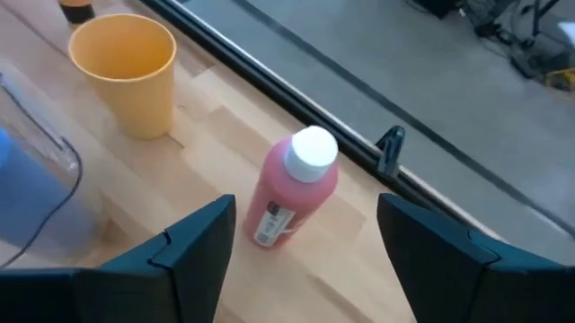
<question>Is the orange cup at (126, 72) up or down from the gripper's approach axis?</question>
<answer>Shift up.</answer>
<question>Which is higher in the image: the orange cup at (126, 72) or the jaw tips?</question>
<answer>In the image, the orange cup at (126, 72) appears higher than the jaw tips.</answer>
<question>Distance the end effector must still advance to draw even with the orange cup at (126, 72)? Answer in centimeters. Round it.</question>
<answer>Approx. 21 centimeters.</answer>
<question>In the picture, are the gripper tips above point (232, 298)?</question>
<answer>Yes.</answer>
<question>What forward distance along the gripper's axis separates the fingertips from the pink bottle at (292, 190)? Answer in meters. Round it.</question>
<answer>I'd say 0.06 meters.</answer>
